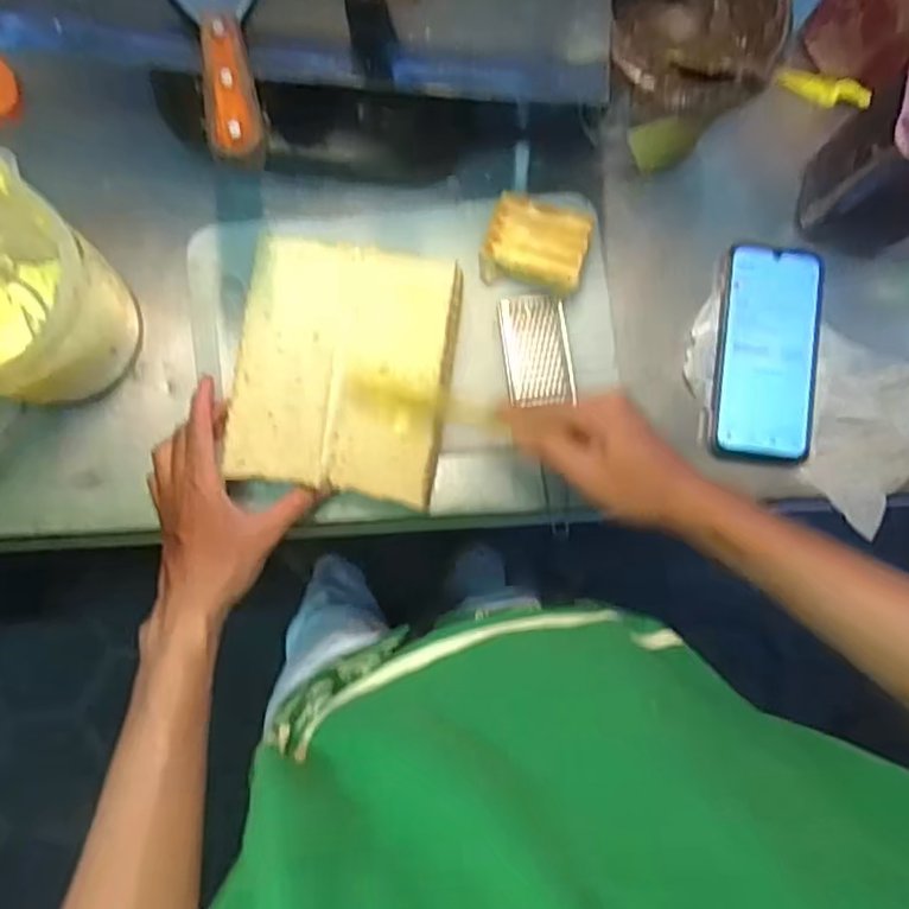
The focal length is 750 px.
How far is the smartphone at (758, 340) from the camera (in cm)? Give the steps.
Edges: (777, 247), (758, 463)
Physical size across the view ≈ 17.3 cm
Apparent size = √((777 − 758)² + (463 − 247)²) = 217 px
Depth = focal length × physical size / apparent size = 750 × 17.3 / 217 = 59.8 cm
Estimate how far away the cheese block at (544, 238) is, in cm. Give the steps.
Edges: (485, 232), (587, 257)
Physical size across the view ≈ 8.0 cm
Apparent size = √((587 − 485)² + (257 − 232)²) = 105 px
Depth = focal length × physical size / apparent size = 750 × 8.0 / 105 = 57.1 cm
